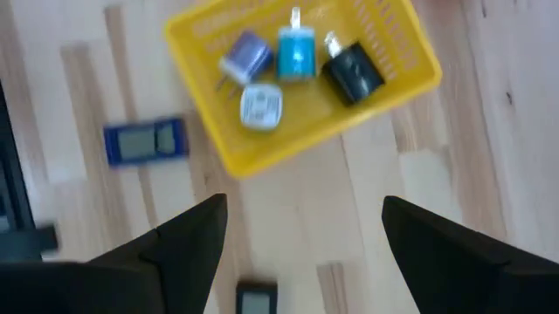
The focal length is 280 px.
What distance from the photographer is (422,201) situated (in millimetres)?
244

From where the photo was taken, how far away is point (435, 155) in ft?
0.796

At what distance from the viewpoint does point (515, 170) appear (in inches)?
9.55

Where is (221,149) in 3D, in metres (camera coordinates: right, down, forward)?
(-0.038, -0.006, 0.185)

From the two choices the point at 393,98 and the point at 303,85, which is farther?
the point at 303,85

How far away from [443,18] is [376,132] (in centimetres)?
11.1

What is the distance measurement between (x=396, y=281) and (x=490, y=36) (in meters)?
0.225

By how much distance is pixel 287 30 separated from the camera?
0.698ft

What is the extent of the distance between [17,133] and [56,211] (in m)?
0.075

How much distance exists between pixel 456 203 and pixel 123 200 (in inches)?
11.38

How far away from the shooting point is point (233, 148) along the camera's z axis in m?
0.206

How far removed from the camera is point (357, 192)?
9.63 inches

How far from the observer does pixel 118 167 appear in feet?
0.805

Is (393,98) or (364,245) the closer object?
(393,98)

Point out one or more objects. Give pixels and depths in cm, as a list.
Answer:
- yellow tray [301,112]: 23.9 cm
- flat blue rectangle [147,139]: 23.5 cm
- purple-blue block [247,57]: 21.2 cm

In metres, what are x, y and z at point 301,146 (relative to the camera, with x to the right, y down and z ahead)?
(0.015, -0.009, 0.188)

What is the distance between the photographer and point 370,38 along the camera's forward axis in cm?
23.1

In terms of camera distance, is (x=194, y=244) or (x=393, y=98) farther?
(x=393, y=98)
